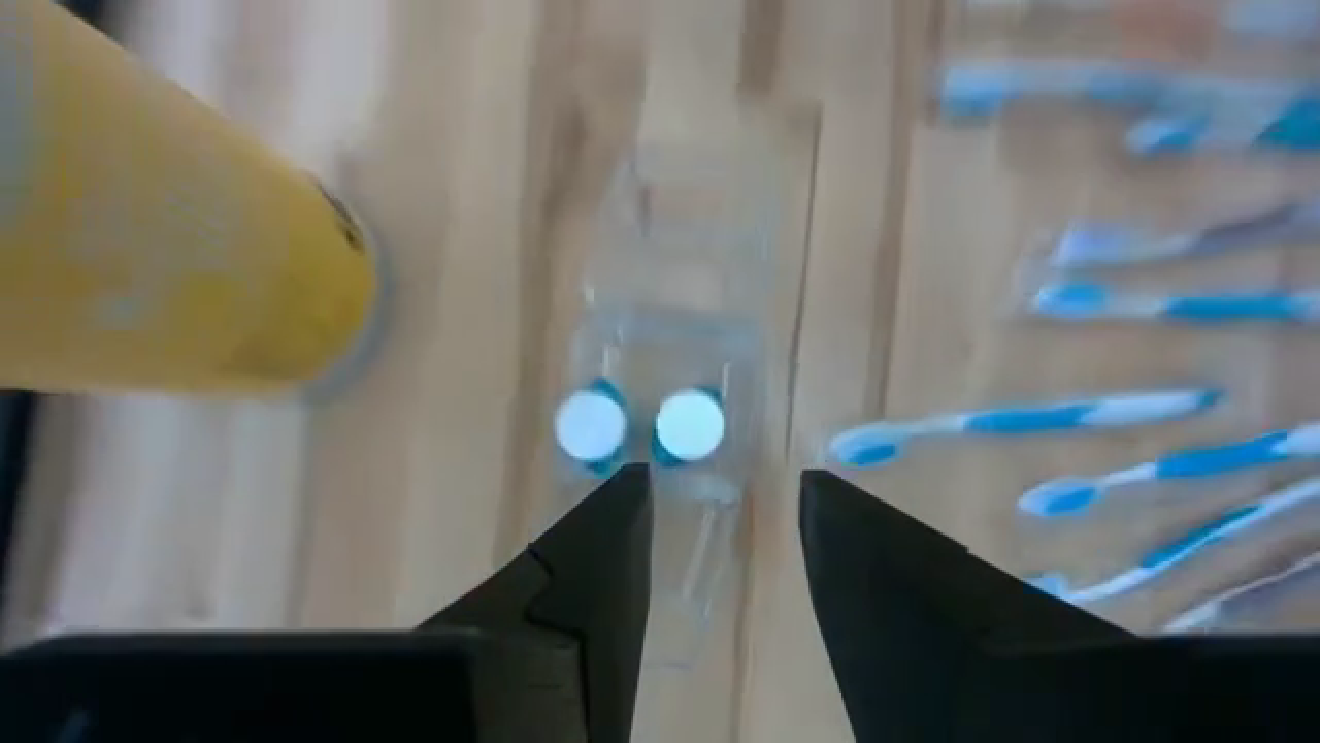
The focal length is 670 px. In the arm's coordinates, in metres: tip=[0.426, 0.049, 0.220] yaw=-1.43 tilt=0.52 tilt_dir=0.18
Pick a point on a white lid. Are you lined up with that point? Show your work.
White lid: pixel (689, 422)
Going straight down, the gripper lands at: (700, 487)
Offset right in the picture ≈ -0.005 m
Offset up in the picture ≈ 0.023 m
Picture right, in the arm's axes = (cos(yaw), sin(yaw)) = (cos(-1.43), sin(-1.43)) = (0.140, -0.990)
Picture up, in the arm's axes = (-sin(yaw), cos(yaw)) = (0.990, 0.140)
Move = offset right × picture right + offset up × picture up = -0.005 × (0.140, -0.990) + 0.023 × (0.990, 0.140) = (0.022, 0.008) m
New position = tip + move = (0.426, 0.049) + (0.022, 0.008) = (0.448, 0.057) m
Distance to move = √(0.022² + 0.008²) = 0.023 m
Lined up (within 0.02 m)? 0.023 ≥ 0.02, so no
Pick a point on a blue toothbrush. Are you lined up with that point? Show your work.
Blue toothbrush: pixel (1234, 523)
Going straight down, the gripper lands at: (700, 487)
Offset right in the picture ≈ 0.250 m
Offset up in the picture ≈ -0.017 m
Picture right, in the arm's axes = (cos(yaw), sin(yaw)) = (cos(-1.43), sin(-1.43)) = (0.140, -0.990)
Picture up, in the arm's axes = (-sin(yaw), cos(yaw)) = (0.990, 0.140)
Move = offset right × picture right + offset up × picture up = 0.250 × (0.140, -0.990) + (-0.017) × (0.990, 0.140) = (0.018, -0.250) m
New position = tip + move = (0.426, 0.049) + (0.018, -0.250) = (0.444, -0.201) m
Distance to move = √(0.018² + (-0.250)²) = 0.251 m
Lined up (within 0.02 m)? 0.251 ≥ 0.02, so no
